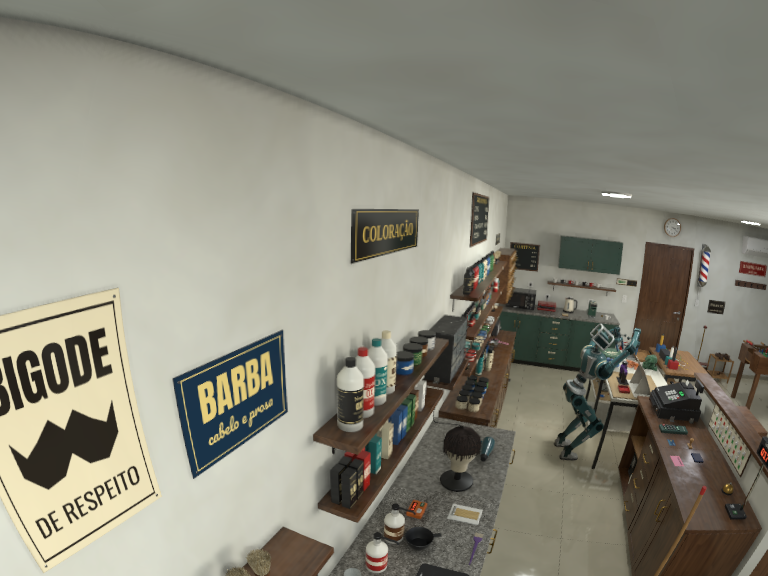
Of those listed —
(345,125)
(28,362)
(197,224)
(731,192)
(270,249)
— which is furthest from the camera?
(731,192)

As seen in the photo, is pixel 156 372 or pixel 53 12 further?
pixel 156 372

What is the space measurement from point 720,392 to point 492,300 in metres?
2.337

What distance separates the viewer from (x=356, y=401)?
3.865 ft

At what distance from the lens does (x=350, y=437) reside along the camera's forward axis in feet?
3.831

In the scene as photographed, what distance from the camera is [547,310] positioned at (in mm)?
5816

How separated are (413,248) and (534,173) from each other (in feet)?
3.903

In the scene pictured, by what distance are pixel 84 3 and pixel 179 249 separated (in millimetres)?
452

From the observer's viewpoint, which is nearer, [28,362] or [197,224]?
[28,362]

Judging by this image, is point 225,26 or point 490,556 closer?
point 225,26

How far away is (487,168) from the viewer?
2442 mm

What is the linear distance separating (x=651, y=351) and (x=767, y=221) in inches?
86.49

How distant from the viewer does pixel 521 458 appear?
357.2 cm

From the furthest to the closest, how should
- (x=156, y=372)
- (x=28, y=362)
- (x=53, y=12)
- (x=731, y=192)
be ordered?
1. (x=731, y=192)
2. (x=156, y=372)
3. (x=28, y=362)
4. (x=53, y=12)

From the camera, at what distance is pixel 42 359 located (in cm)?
41.3

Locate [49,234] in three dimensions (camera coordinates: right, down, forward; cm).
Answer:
(-46.7, -7.5, 41.5)

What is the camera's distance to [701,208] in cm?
327.2

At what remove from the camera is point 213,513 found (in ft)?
2.514

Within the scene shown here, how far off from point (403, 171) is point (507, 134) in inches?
20.28

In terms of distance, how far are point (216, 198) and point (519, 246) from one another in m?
6.048

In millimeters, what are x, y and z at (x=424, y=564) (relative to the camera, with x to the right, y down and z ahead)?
(175, 1194, 1430)

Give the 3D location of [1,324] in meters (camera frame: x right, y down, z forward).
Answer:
(-0.503, 0.048, 0.351)

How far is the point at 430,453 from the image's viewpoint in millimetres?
2323
